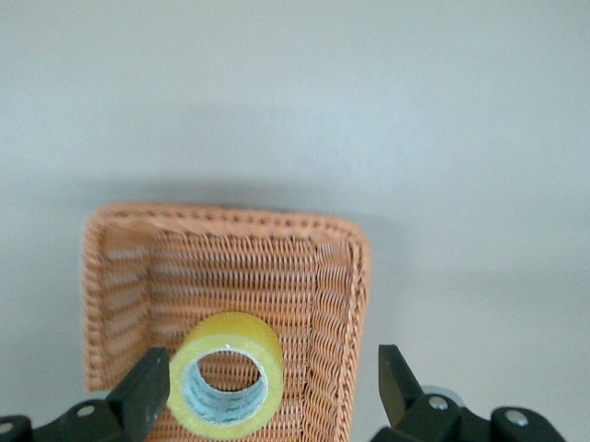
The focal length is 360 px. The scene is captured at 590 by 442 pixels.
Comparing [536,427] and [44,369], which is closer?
[536,427]

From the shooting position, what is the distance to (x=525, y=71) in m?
0.345

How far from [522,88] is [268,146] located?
25.6 cm

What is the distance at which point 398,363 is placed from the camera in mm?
129

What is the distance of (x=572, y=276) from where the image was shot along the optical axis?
0.379m

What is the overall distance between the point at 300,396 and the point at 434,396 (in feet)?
1.015

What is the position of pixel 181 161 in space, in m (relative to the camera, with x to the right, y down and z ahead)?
(-0.113, -0.059, 0.347)

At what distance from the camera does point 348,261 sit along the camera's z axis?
0.998 feet

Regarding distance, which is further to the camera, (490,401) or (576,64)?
(490,401)

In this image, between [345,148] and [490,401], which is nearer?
[345,148]

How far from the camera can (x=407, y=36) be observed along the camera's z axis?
0.337 meters

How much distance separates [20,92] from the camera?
0.332m

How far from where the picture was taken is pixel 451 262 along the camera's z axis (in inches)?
14.66

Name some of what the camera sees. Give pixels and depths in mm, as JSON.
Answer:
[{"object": "tape", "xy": [226, 345], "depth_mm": 328}, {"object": "basket", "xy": [332, 277], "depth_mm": 334}]

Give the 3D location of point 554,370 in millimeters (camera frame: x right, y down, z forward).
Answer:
(287, 166, 394)

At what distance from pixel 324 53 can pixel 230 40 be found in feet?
0.292

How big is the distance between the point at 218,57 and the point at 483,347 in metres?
0.408

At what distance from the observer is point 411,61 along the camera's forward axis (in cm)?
34.1
